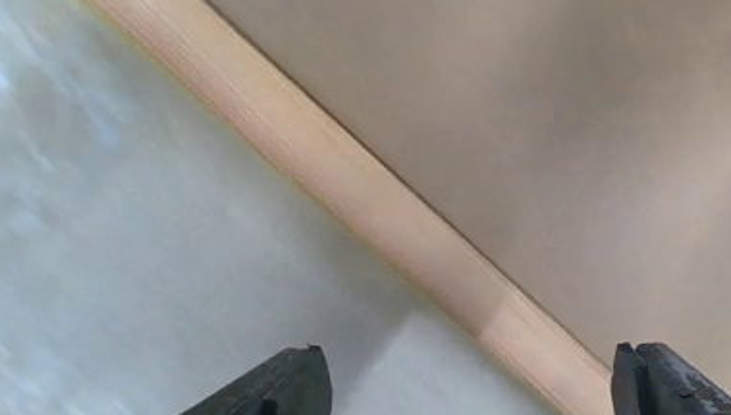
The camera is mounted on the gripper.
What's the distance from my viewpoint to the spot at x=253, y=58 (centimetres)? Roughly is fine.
18
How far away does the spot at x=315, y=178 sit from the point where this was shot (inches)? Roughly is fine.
7
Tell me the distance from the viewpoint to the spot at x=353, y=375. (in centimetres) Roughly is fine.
19
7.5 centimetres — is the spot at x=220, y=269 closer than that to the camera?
no
